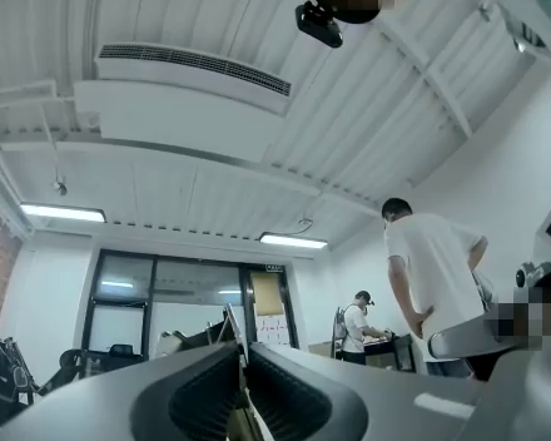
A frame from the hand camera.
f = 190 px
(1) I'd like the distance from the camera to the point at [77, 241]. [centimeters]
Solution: It's roughly 192.8 cm from the lens.
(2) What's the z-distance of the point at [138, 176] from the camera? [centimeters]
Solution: Roughly 186.1 cm from the viewpoint.
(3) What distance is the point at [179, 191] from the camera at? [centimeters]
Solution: Approximately 220.7 cm.
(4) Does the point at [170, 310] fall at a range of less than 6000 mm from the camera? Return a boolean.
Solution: true
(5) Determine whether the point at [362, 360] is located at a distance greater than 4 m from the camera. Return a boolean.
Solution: false
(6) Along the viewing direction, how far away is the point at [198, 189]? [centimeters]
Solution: Looks like 227.4 cm.
